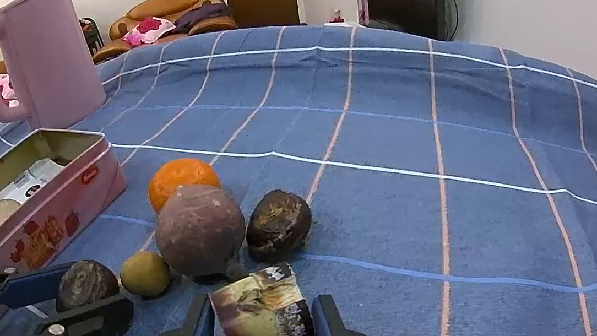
the mottled brown-and-purple fruit at pixel x=199, y=231 how wide
I need it in millimeters. Reply in plain English.

I'd estimate 43 mm.

depth check: the dark brown fruit at pixel x=86, y=283 vs the orange at pixel x=187, y=171, which is farther
Reply in plain English.

The orange is more distant.

